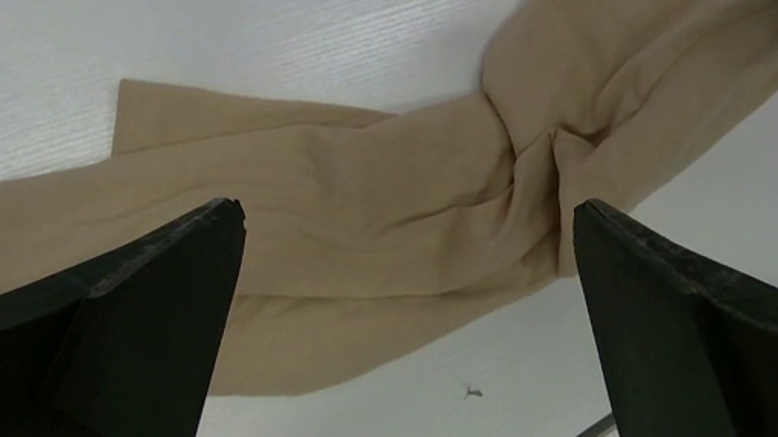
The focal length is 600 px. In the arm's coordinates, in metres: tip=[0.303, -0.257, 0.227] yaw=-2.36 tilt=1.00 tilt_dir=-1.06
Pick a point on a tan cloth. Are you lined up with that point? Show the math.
Tan cloth: at (402, 226)
Spot straight below the gripper: (290, 191)
Offset right in the picture ~ 0.064 m
Offset up in the picture ~ -0.022 m
Picture right, in the arm's axes = (cos(yaw), sin(yaw)) = (cos(-2.36), sin(-2.36)) = (-0.710, -0.704)
Picture up, in the arm's axes = (-sin(yaw), cos(yaw)) = (0.704, -0.710)
Move = offset right * picture right + offset up * picture up = 0.064 * (-0.710, -0.704) + (-0.022) * (0.704, -0.710) = (-0.061, -0.029) m
New position = tip + move = (0.303, -0.257) + (-0.061, -0.029) = (0.242, -0.286) m
Distance to move = sqrt((-0.061)**2 + (-0.029)**2) = 0.068 m
Lined up (within 0.02 m)? 0.068 >= 0.02, so no
